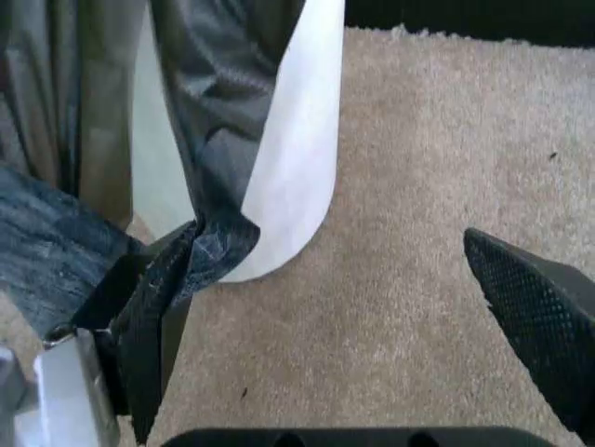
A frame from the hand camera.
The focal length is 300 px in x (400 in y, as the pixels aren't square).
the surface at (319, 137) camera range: 24.3 cm
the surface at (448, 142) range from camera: 35.4 cm
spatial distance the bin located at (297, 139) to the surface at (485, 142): 25.1 cm
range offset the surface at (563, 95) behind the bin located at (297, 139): 13.0 cm
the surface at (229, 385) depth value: 25.9 cm
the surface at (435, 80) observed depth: 40.4 cm
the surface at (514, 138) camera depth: 34.2 cm
